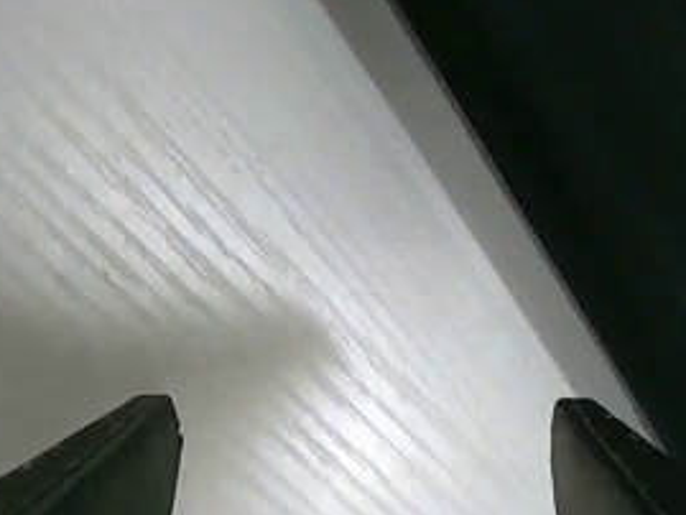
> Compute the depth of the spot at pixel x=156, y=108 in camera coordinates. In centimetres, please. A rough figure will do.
15
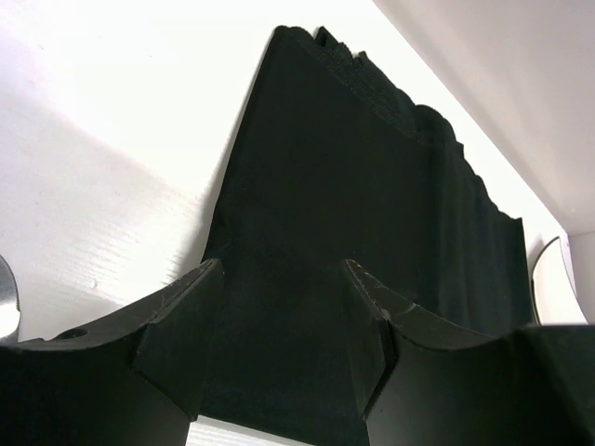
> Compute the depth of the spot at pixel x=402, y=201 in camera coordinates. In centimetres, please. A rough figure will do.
37
